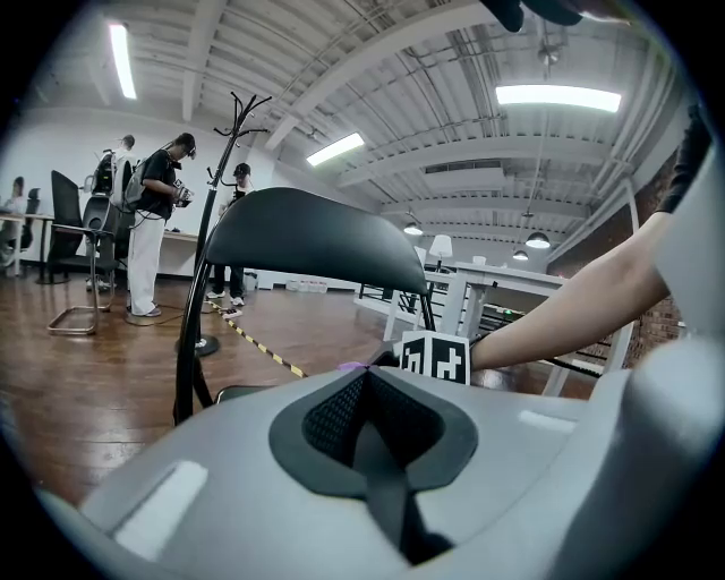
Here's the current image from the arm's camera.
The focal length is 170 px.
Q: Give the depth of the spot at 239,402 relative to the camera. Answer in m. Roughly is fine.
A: 0.06
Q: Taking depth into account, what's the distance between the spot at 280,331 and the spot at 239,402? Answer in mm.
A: 1547
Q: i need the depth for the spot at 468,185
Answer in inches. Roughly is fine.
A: 103
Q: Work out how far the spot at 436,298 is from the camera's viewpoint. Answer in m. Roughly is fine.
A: 2.67
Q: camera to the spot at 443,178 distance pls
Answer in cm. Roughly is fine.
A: 271
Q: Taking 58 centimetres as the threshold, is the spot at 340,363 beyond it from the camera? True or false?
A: True
